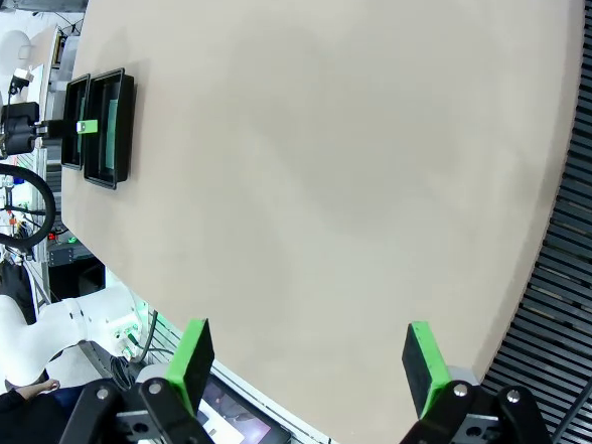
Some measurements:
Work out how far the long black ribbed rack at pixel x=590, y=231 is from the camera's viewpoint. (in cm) 18.3 cm
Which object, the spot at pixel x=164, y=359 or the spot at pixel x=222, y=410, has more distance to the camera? the spot at pixel x=164, y=359
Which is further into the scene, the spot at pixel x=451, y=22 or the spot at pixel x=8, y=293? the spot at pixel x=8, y=293
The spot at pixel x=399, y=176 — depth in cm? 28.7 cm
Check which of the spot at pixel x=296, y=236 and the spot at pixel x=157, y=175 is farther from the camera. the spot at pixel x=157, y=175
